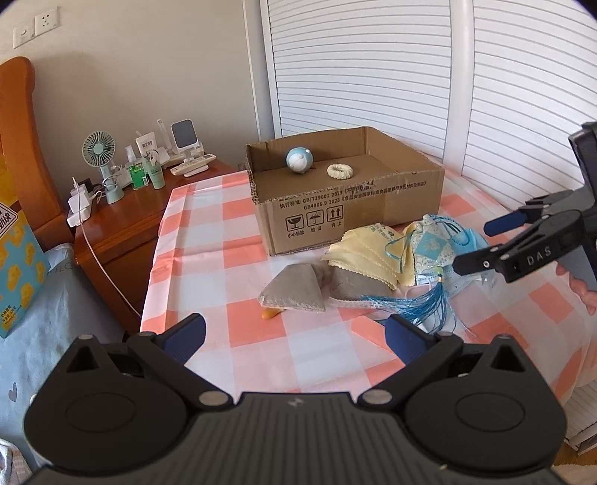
Operator: When you look at this photo, can you tell me which of the two, the small fan located at (98, 147) or the blue round plush located at (299, 159), is positioned farther away from the camera that took it?
Robot: small fan
Operator: I'm trying to figure out if the cardboard box located at (394, 185) or the wooden nightstand located at (121, 231) is closer to the camera. Which?
Robot: cardboard box
Operator: What's the grasp width for the blue round plush located at (299, 159) (m)? Number only.
Robot: 0.045
